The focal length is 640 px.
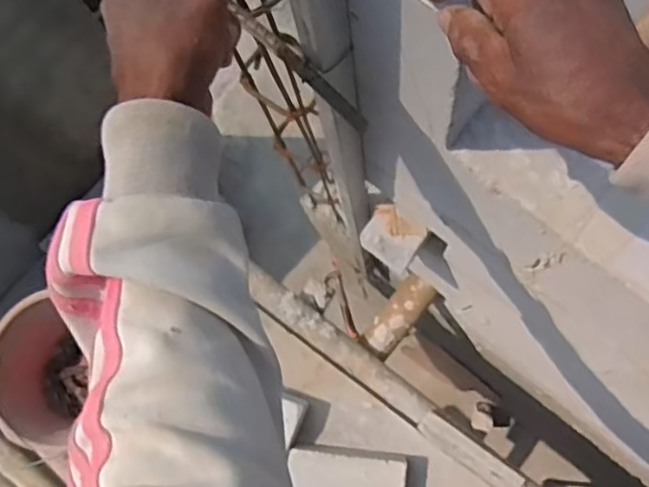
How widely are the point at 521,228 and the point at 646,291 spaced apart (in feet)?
0.423

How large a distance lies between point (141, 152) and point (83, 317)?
3.61 inches

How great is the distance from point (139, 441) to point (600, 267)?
0.411m

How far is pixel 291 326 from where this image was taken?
4.030ft

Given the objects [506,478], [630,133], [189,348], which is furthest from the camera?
[506,478]

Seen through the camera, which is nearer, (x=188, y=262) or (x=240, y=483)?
(x=240, y=483)

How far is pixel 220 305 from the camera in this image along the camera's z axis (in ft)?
1.078

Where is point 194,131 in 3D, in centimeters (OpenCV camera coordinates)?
(-6.6, -5.8, 34.0)

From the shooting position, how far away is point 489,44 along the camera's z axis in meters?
0.320

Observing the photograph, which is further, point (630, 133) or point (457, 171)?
point (457, 171)

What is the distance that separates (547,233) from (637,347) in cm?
20.5

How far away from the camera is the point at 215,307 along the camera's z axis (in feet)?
1.068

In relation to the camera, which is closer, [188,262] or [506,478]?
[188,262]

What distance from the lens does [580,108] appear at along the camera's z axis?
28.3 centimetres

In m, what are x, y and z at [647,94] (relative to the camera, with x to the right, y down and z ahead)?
(0.146, -0.068, 0.276)

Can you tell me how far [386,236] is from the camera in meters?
0.893

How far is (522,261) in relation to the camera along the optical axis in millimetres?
693

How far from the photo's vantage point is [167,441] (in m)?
0.280

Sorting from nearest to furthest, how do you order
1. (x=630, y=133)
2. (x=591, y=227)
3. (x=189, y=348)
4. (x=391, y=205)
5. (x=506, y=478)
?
(x=630, y=133)
(x=189, y=348)
(x=591, y=227)
(x=391, y=205)
(x=506, y=478)

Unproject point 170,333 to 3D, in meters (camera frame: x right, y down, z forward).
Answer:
(-0.070, 0.041, 0.303)

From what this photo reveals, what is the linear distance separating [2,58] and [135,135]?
6.117 feet

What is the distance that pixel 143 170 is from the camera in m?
0.326

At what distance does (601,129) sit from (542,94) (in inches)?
1.25
